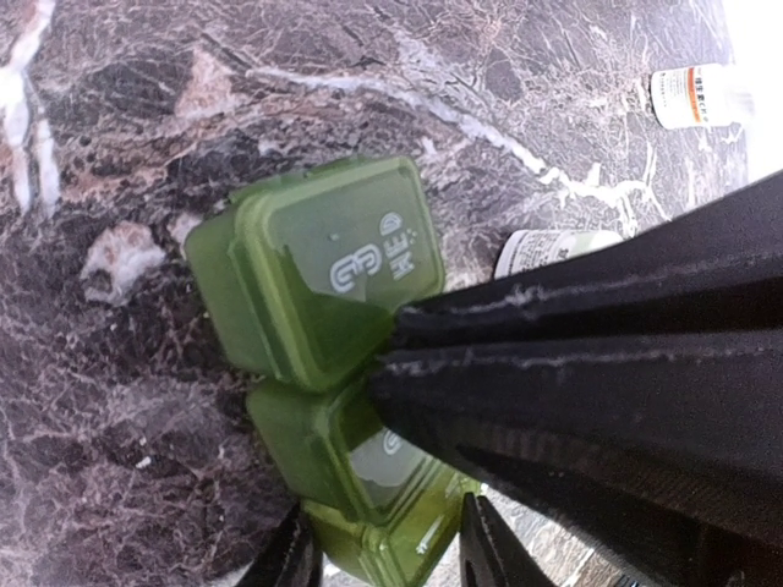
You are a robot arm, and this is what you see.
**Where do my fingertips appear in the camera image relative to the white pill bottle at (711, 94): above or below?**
below

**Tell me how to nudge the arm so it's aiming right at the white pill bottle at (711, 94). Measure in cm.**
right: 15.7, up: 11.7

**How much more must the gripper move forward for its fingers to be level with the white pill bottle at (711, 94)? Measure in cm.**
10.9

